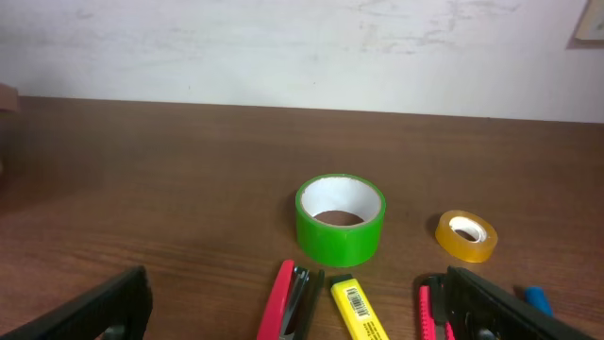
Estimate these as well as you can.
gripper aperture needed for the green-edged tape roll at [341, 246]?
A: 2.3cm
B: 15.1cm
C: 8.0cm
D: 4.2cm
C
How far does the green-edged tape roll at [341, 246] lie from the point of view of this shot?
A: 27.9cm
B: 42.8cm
A
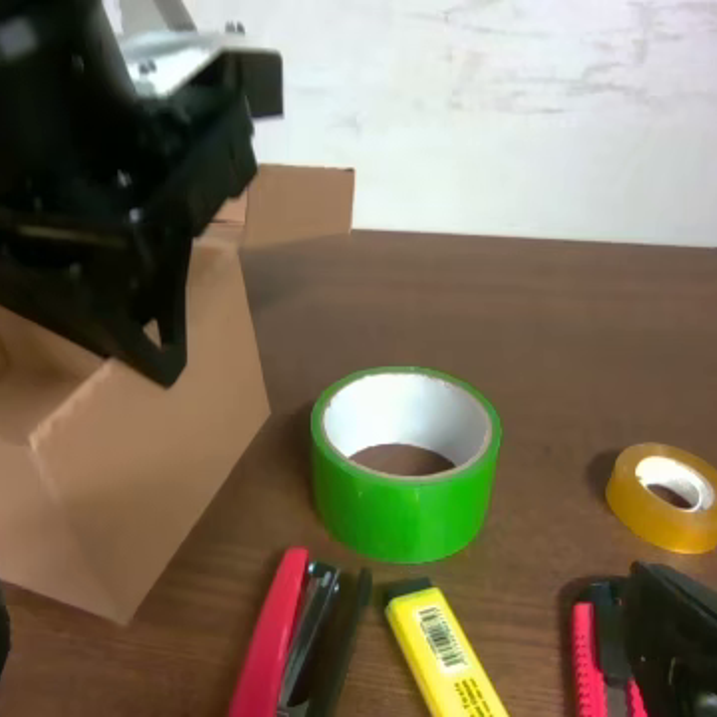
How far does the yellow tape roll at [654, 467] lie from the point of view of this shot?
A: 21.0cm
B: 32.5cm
B
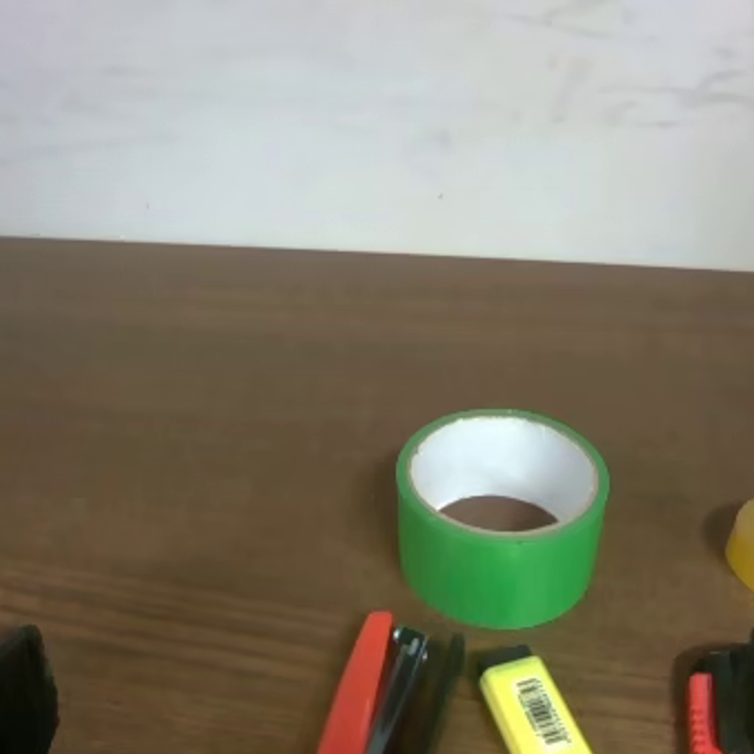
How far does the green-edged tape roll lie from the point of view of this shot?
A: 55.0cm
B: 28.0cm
B
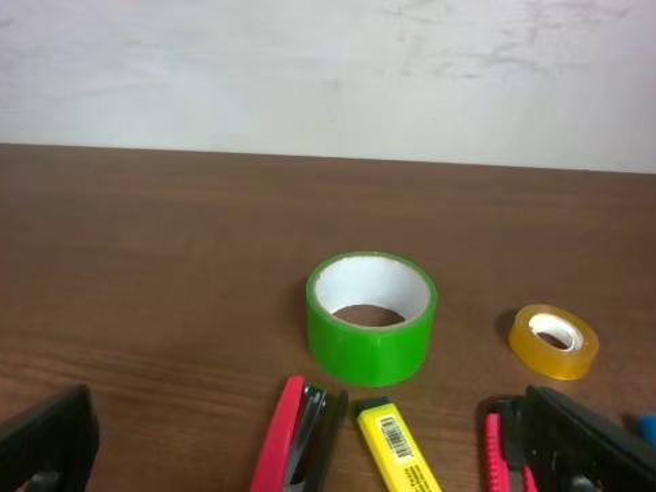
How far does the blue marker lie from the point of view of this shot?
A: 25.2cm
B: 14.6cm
A
